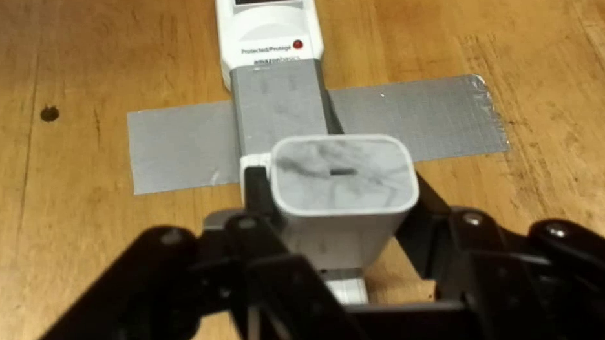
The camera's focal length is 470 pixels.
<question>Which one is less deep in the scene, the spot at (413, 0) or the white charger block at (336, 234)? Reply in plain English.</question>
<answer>Of the spot at (413, 0) and the white charger block at (336, 234), the shallower in depth is the white charger block at (336, 234).</answer>
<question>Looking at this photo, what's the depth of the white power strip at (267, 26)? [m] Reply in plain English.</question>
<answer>From the viewpoint of this photo, the white power strip at (267, 26) is 0.232m away.</answer>
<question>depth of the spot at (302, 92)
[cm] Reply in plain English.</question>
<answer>In this image, the depth of the spot at (302, 92) is roughly 22.0cm.</answer>
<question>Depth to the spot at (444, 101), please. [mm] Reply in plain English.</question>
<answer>From where the picture was taken, the spot at (444, 101) is about 256mm away.</answer>
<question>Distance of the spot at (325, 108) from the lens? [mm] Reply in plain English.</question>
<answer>The camera is separated from the spot at (325, 108) by 218mm.</answer>
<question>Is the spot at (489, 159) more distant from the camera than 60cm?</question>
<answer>no</answer>
